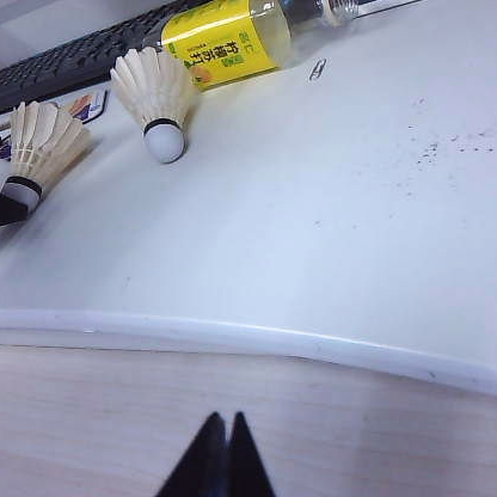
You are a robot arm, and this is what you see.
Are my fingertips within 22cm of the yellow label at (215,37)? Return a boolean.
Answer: false
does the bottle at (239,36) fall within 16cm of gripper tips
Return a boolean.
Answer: false
